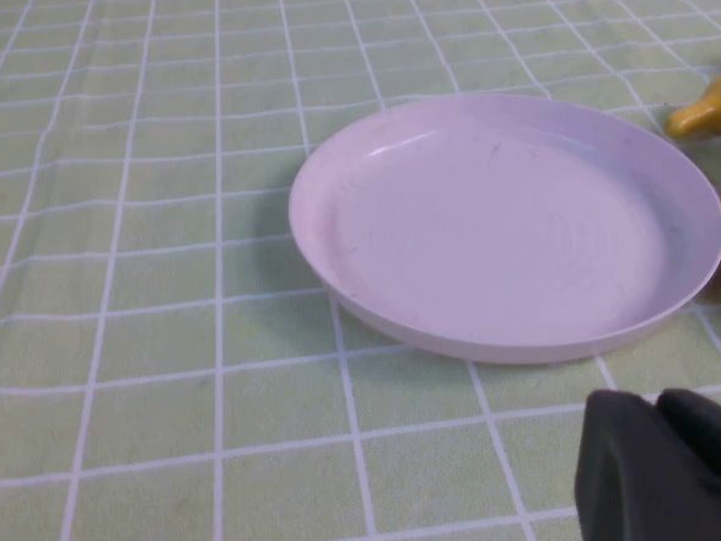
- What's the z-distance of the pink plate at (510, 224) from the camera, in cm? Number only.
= 33.6
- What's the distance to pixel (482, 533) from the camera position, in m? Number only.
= 0.225
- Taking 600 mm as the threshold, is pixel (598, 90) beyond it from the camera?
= no
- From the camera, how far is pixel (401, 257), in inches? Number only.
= 12.7
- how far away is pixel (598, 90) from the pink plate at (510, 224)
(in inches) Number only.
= 5.9
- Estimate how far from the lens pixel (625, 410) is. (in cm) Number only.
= 10.1
